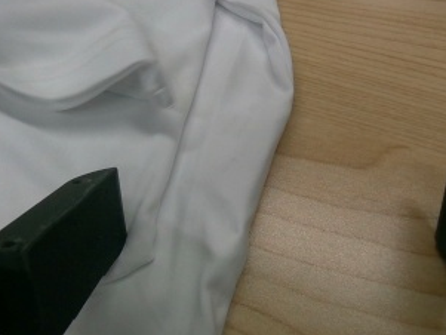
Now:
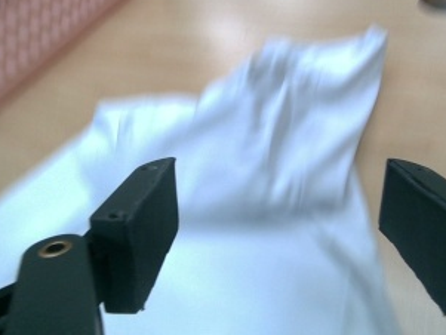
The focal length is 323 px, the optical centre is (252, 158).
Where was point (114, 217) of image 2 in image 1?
on the gripper
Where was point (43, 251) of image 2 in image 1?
on the gripper
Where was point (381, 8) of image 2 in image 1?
out of view
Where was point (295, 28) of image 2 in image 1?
out of view
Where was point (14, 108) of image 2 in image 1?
out of view
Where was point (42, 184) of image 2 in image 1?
out of view
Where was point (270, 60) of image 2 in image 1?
out of view
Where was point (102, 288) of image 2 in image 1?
on the gripper
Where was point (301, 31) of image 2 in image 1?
out of view
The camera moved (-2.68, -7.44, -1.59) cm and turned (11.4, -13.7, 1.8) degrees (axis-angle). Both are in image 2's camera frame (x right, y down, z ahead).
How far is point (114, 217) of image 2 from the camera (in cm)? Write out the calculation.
Match in image 1: it moves with the camera, so can't triangulate
Estimated depth ≈ 7.0 cm
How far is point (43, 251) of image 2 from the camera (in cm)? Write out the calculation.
Match in image 1: it moves with the camera, so can't triangulate
Estimated depth ≈ 6.5 cm
